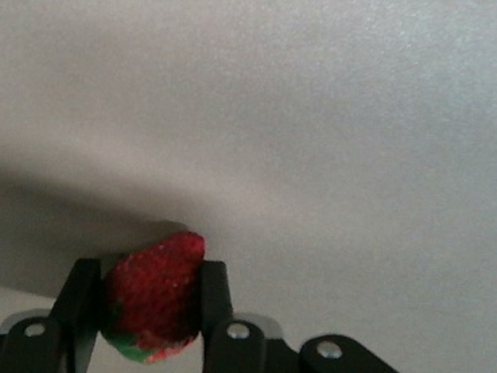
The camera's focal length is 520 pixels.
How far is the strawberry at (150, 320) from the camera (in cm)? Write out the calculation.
Physical size: about 3.3 cm
Edge pixels: (148, 363), (155, 243)
Apparent size = sqrt((155 - 148)^2 + (363 - 243)^2) = 120 px
Depth = focal length * physical size / apparent size = 520 * 3.3 / 120 = 14.3 cm
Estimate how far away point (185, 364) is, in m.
0.177
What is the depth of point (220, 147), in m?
0.155
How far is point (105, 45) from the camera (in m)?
0.142
